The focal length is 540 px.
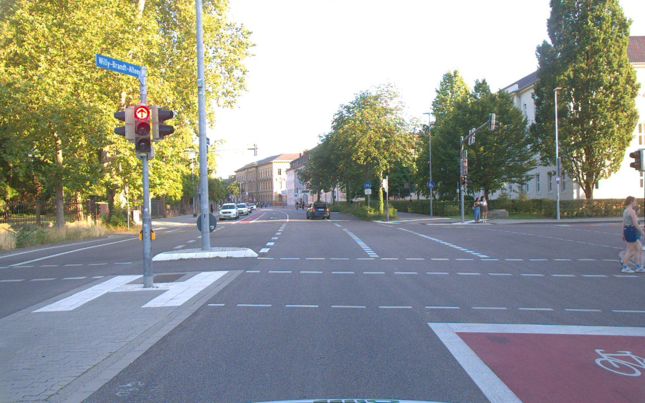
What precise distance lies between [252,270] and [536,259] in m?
7.96

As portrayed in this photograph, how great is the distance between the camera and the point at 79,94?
2790cm

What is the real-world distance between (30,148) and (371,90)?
2505 centimetres

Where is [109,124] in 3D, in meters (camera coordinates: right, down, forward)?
(-11.24, -3.63, 27.92)

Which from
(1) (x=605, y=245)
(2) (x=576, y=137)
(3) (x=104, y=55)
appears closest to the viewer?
(3) (x=104, y=55)

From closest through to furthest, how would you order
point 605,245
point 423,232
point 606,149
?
point 605,245 < point 423,232 < point 606,149

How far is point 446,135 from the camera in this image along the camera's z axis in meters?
47.5

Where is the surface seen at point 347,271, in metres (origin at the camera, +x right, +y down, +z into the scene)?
(0.44, 1.56, 12.12)

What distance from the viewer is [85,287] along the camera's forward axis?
34.7ft

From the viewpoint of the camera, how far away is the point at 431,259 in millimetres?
14978

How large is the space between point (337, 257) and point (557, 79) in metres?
32.3

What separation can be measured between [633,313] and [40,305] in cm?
914

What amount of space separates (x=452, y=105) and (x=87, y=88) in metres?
39.4

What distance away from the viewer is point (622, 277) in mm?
11494

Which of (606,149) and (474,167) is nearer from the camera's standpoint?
(606,149)

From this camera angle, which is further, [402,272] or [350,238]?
[350,238]

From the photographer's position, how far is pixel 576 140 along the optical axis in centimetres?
4233

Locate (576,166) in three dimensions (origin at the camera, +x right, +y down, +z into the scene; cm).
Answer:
(1965, -243, 4283)

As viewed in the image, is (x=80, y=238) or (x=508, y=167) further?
(x=508, y=167)

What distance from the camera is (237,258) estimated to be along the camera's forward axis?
15182 millimetres

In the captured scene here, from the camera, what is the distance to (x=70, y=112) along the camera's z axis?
2675cm

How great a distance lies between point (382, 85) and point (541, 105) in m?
12.6

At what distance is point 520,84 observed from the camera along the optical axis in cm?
6938
